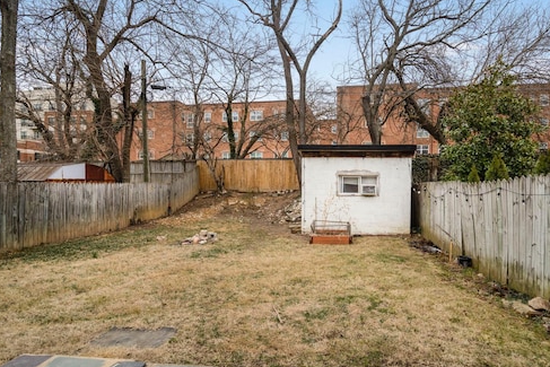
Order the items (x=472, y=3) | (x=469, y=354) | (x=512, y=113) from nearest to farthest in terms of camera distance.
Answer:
1. (x=469, y=354)
2. (x=512, y=113)
3. (x=472, y=3)

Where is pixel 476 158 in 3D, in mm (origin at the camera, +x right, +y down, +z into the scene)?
(5720, -706, 9214)

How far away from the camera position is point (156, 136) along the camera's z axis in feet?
122

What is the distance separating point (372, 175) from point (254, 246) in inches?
164

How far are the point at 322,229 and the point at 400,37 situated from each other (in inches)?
363

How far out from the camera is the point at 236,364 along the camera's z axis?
2.81 meters

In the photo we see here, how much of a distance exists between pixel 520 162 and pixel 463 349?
25.9 feet

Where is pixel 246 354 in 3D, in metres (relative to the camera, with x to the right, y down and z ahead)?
(-0.24, 1.49, 2.98)

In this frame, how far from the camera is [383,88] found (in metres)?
14.5

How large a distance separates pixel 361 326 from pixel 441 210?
17.6ft

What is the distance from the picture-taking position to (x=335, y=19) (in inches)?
590

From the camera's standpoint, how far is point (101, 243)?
29.9ft

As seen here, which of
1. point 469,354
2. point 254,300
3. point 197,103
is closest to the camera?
point 469,354

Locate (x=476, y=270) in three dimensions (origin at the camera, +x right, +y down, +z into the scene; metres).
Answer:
(3.56, 1.54, 5.74)

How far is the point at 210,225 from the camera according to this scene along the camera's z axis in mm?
12533

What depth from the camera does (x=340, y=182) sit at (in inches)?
403

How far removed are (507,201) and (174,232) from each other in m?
9.23

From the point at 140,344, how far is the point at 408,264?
4969mm

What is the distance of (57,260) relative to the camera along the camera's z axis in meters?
7.20

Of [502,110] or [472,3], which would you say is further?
[472,3]

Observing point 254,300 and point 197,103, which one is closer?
point 254,300

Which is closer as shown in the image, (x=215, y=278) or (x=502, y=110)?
(x=215, y=278)

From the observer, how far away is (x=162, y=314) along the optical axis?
13.3 ft
